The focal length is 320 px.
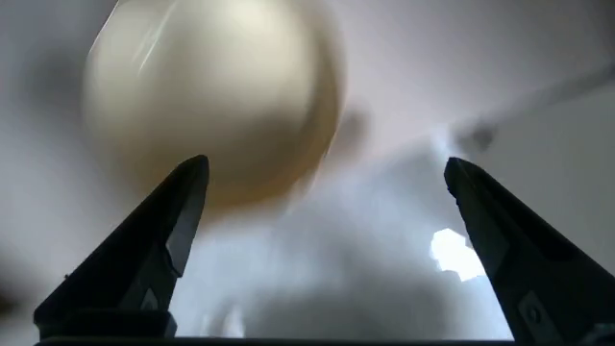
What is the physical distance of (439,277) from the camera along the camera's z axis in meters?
0.622

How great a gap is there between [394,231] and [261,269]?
290mm

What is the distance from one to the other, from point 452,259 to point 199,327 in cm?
56.6

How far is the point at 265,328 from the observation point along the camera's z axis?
671 mm

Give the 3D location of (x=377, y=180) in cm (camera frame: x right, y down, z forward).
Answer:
(13.7, 1.7, 61.8)

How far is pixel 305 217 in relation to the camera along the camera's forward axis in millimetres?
645

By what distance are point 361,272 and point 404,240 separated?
108 millimetres

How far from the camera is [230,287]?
68.1 centimetres

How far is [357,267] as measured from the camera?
63.9 cm

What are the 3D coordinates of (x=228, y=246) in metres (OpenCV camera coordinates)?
(-0.172, 0.163, 0.675)

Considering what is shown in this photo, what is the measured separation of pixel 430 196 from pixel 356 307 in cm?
27.3

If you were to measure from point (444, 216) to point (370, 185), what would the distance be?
0.510 feet

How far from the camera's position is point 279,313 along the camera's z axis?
2.166 feet

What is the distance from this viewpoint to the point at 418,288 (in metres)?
0.631

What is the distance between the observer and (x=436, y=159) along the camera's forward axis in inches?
23.55

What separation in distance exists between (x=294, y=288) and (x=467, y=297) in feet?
1.147

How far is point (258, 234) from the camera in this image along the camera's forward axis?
2.175ft

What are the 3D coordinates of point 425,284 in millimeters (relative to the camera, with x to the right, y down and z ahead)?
(236, 229, 626)
